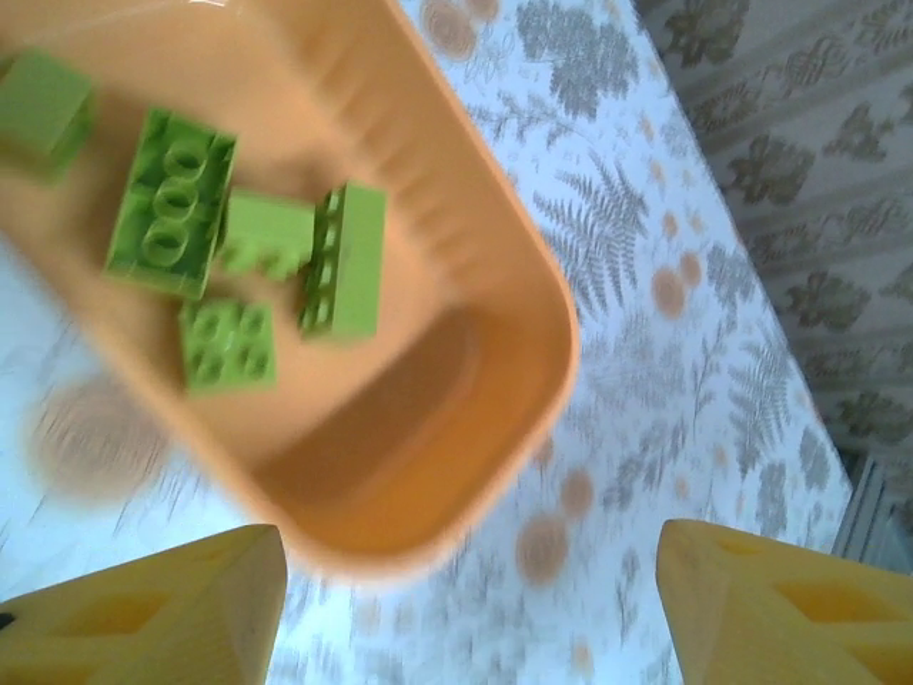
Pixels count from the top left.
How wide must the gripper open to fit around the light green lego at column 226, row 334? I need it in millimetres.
32 mm.

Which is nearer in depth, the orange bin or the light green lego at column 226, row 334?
The light green lego.

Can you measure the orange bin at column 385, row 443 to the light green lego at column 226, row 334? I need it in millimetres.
89 mm.

